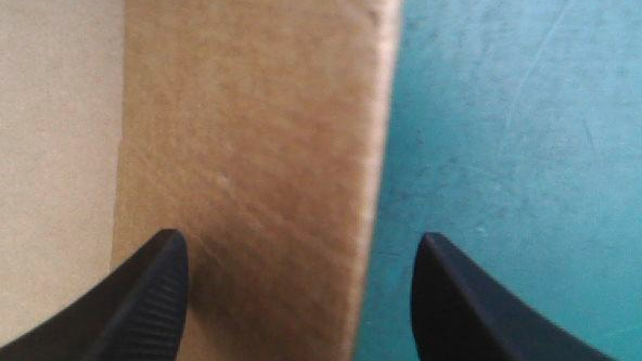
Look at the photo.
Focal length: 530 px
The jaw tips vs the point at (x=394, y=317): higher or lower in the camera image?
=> higher
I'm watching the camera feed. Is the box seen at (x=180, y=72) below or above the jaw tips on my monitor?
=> above
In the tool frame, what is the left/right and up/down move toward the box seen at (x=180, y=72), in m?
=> 0.029 to the left; 0.040 up
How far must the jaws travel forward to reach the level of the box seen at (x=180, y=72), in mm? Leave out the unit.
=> 22
